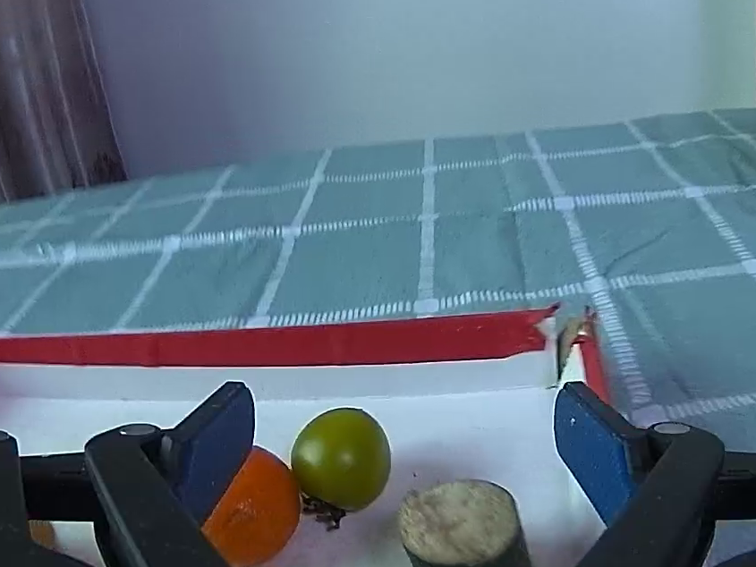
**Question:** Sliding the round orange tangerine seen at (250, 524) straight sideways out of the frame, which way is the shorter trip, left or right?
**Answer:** left

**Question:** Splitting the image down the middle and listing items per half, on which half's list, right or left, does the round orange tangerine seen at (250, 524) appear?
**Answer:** left

